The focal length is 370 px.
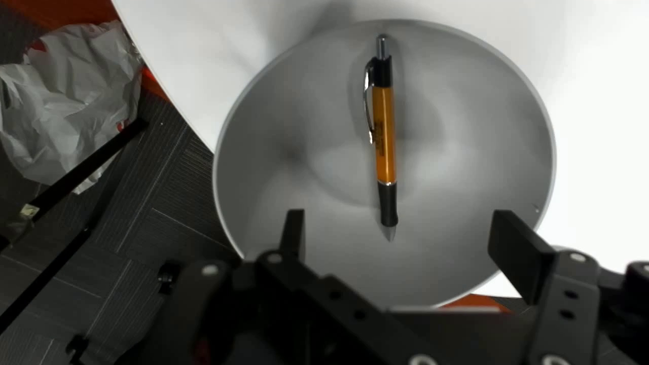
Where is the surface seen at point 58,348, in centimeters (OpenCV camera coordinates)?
(-110.1, 67.0, 152.1)

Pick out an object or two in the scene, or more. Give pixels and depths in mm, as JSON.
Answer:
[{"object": "bowl", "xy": [471, 127], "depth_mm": 225}]

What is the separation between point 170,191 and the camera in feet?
3.770

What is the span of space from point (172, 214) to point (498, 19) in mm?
1161

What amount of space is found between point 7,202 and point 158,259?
485 millimetres

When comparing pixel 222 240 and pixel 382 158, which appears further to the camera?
pixel 222 240

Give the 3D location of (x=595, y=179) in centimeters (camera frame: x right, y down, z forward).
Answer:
(18.6, -0.4, 25.9)

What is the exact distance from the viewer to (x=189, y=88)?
23.1 centimetres

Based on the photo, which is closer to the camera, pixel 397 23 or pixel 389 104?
pixel 397 23

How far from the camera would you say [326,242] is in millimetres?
246

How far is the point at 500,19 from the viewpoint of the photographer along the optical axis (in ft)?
0.683

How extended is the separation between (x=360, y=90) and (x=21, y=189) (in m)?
1.345

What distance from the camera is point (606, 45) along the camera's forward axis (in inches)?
8.44

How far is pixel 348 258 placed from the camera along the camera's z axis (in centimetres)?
24.1

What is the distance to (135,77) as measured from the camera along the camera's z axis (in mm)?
899

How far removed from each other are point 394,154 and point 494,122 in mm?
59

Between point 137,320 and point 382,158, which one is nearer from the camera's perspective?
point 382,158

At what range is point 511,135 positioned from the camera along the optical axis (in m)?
0.202
